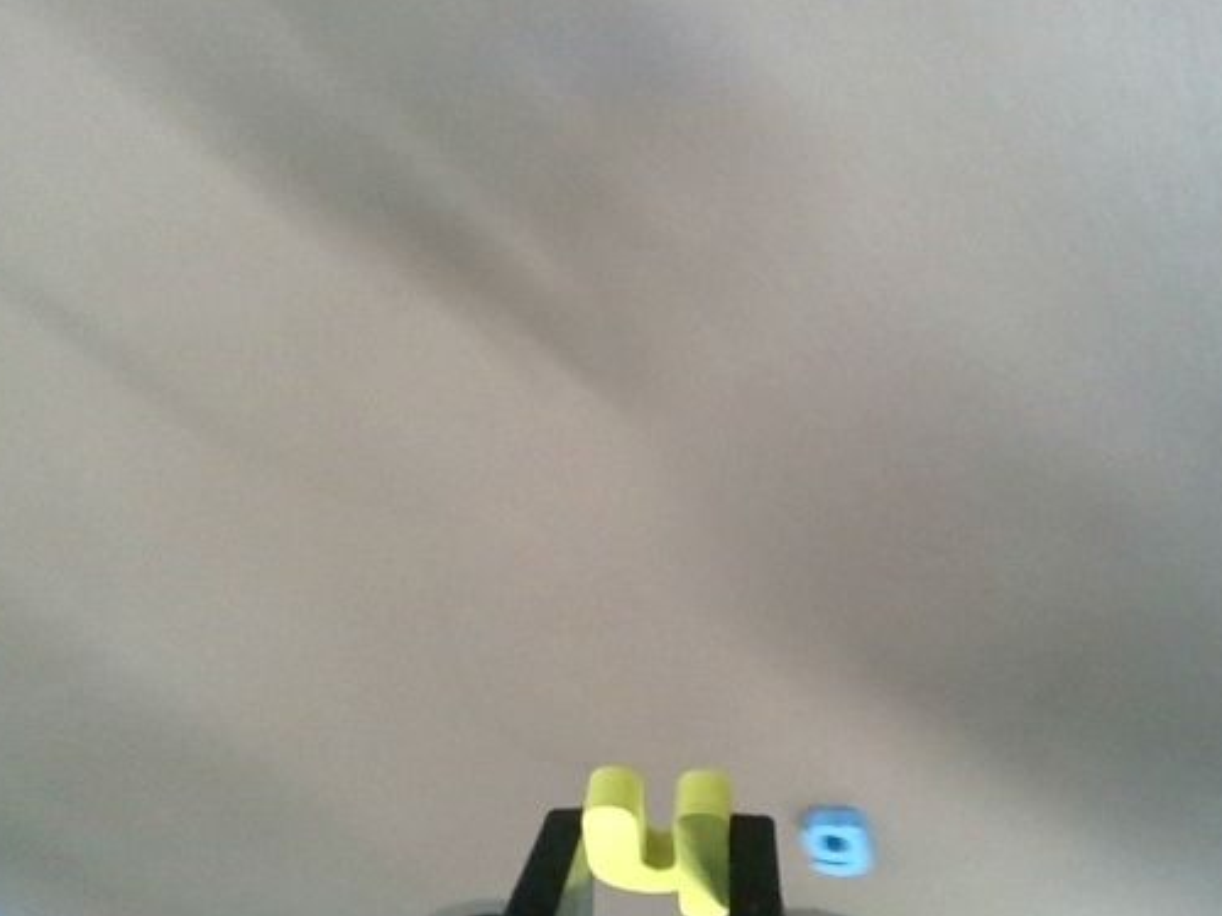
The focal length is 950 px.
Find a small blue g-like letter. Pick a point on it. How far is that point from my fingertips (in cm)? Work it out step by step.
Where the fingertips would meet: pixel (658, 896), depth ≈ 16.4 cm
Small blue g-like letter: pixel (838, 841), depth ≈ 37.3 cm
Ahead = object depth - fingertip depth = 37.3 - 16.4 = 20.9 cm
Right of the fingertips ≈ 5.8 cm
Down from the fingertips ≈ 5.7 cm
Distance = sqrt(ahead^2 + right^2 + down^2) = sqrt(20.9^2 + 5.8^2 + 5.7^2) = 22.4 cm
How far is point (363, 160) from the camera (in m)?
0.240
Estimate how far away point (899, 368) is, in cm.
24.7
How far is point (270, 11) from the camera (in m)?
0.221
